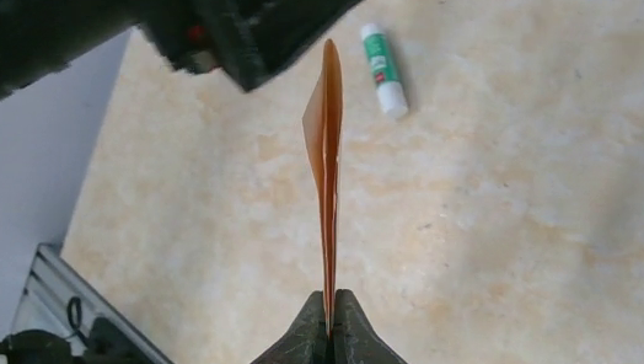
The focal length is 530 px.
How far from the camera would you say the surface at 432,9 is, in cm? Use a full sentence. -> The surface at 432,9 lies at roughly 43.0 centimetres from the camera.
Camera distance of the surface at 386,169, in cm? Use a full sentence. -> The range from the camera to the surface at 386,169 is 42.6 centimetres.
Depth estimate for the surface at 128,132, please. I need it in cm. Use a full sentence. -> The distance between the lens and the surface at 128,132 is 68.5 centimetres.
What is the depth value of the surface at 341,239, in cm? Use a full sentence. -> The surface at 341,239 appears at a camera distance of 43.8 centimetres.
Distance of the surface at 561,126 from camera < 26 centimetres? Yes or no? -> No.
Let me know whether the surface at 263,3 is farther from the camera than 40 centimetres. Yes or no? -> No.
